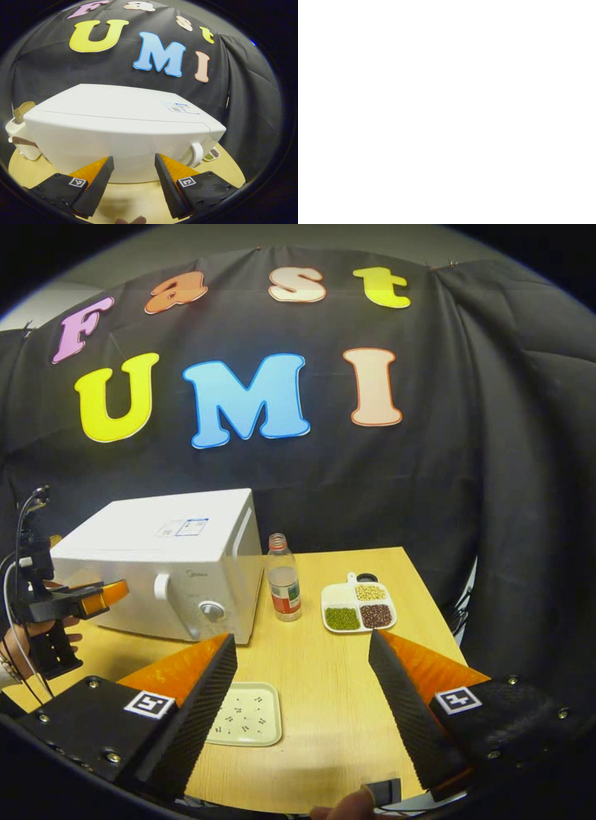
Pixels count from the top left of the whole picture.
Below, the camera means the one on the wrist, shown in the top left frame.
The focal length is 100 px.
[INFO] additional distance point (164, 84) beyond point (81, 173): 23 inches
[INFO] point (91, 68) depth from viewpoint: 18 inches
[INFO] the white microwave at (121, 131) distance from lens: 5 inches
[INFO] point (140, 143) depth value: 5 inches
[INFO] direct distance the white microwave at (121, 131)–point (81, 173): 3 inches
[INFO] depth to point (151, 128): 5 inches
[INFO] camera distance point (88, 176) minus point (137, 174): -5 inches
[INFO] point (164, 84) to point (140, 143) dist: 23 inches
